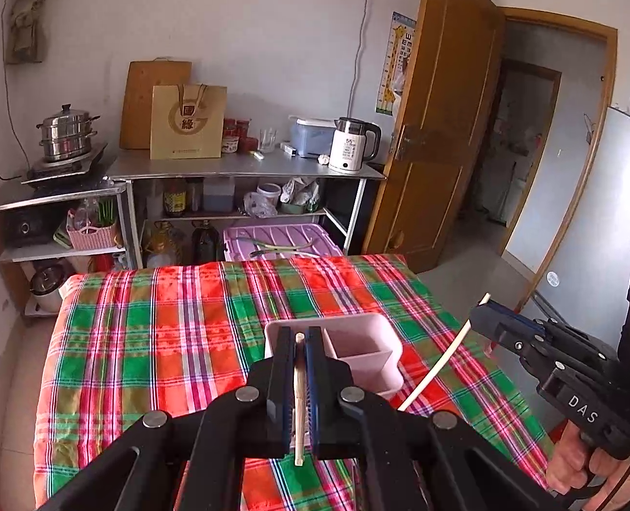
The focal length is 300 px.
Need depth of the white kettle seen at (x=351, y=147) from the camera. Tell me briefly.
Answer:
Somewhere near 122.5 centimeters.
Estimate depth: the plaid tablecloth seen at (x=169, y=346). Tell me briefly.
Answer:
41.3 centimeters, roughly.
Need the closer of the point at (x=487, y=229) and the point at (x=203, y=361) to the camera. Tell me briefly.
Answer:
The point at (x=203, y=361).
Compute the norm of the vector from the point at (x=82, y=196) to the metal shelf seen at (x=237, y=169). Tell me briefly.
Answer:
Straight line: 62.6 centimeters.
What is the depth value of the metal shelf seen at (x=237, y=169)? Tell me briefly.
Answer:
Looks like 112.5 centimeters.
